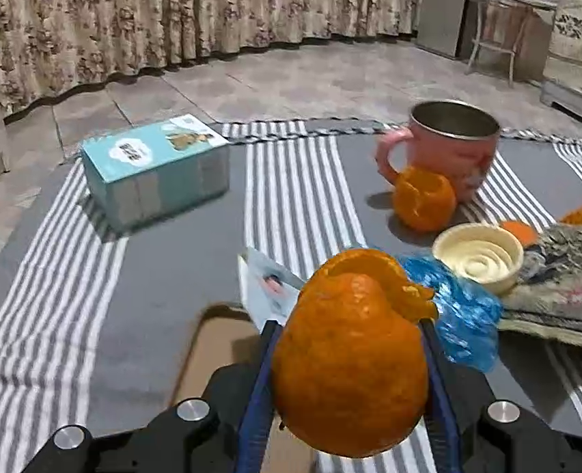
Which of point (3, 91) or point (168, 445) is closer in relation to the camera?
point (168, 445)

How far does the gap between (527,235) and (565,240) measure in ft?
0.117

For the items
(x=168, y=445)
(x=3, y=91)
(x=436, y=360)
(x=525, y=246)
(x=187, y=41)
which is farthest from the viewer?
(x=187, y=41)

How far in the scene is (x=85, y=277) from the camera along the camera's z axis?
0.263 m

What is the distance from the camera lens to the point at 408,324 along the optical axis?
96mm

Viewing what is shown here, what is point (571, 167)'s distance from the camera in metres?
0.399

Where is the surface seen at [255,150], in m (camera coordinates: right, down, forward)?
(-0.035, -0.083, 0.406)

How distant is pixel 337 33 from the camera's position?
2705 millimetres

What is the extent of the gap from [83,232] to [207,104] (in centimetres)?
157.6

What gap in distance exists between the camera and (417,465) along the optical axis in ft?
0.563

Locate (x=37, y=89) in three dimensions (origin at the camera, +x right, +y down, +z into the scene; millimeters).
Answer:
(-1307, -715, 1763)

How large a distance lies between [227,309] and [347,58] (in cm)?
242.1

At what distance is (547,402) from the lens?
0.190 metres

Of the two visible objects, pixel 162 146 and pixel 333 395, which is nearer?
pixel 333 395

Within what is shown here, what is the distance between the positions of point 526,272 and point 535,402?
96 millimetres

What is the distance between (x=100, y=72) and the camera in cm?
193.6

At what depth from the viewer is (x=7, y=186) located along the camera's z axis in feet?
4.165
